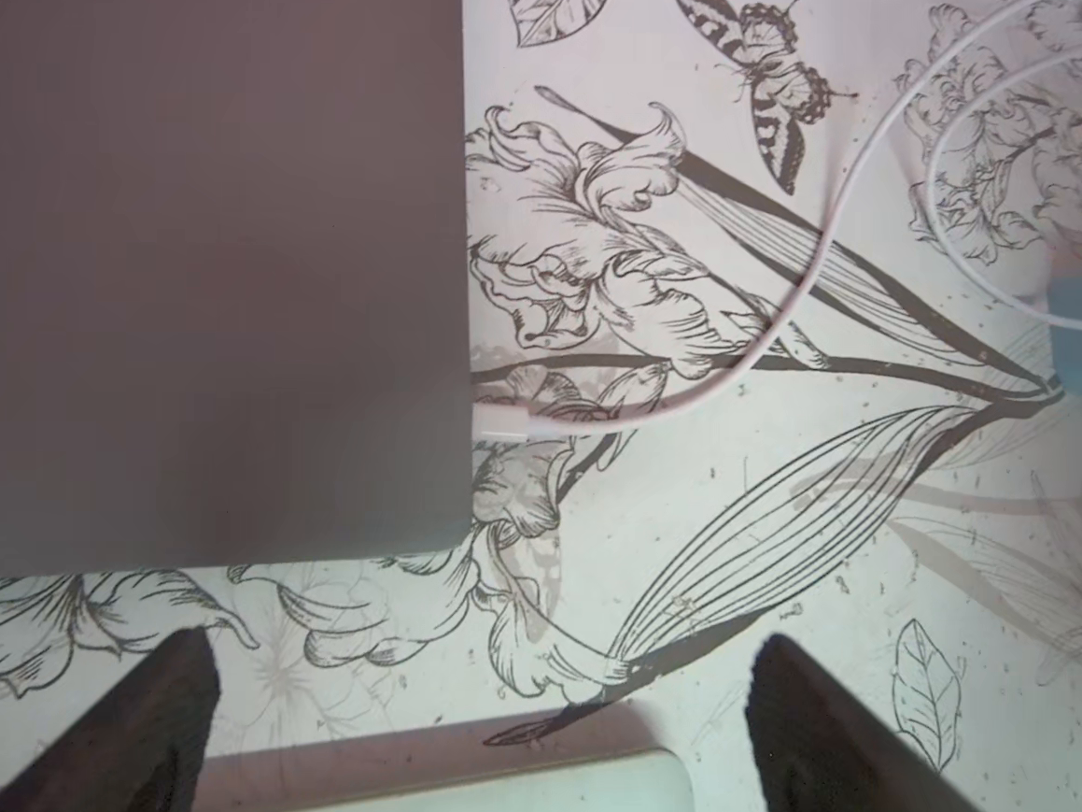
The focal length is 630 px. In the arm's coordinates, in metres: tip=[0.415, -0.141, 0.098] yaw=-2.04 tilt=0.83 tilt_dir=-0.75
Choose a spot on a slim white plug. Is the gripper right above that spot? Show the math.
Slim white plug: pixel (496, 434)
Where the gripper would land: (397, 608)
Gap right in the image ~ 0.027 m
Gap up in the image ~ 0.045 m
Image right, in the arm's axes = (cos(yaw), sin(yaw)) = (cos(-2.04), sin(-2.04)) = (-0.452, -0.892)
Image up, in the arm's axes = (-sin(yaw), cos(yaw)) = (0.892, -0.452)
Move = gap right * image right + gap up * image up = 0.027 * (-0.452, -0.892) + 0.045 * (0.892, -0.452) = (0.028, -0.044) m
Target = tip + move = (0.415, -0.141) + (0.028, -0.044) = (0.443, -0.185) m
Distance to move = sqrt(0.028**2 + (-0.044)**2) = 0.052 m
Lined up (within 0.02 m)? 0.052 >= 0.02, so no
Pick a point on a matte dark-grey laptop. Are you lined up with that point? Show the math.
Matte dark-grey laptop: pixel (36, 182)
Where the gripper would land: (397, 608)
Gap right in the image ~ -0.102 m
Gap up in the image ~ 0.100 m
Image right, in the arm's axes = (cos(yaw), sin(yaw)) = (cos(-2.04), sin(-2.04)) = (-0.452, -0.892)
Image up, in the arm's axes = (-sin(yaw), cos(yaw)) = (0.892, -0.452)
Move = gap right * image right + gap up * image up = -0.102 * (-0.452, -0.892) + 0.100 * (0.892, -0.452) = (0.135, 0.046) m
Target = tip + move = (0.415, -0.141) + (0.135, 0.046) = (0.550, -0.095) m
Distance to move = sqrt(0.135**2 + 0.046**2) = 0.143 m
Lined up (within 0.02 m)? 0.143 >= 0.02, so no
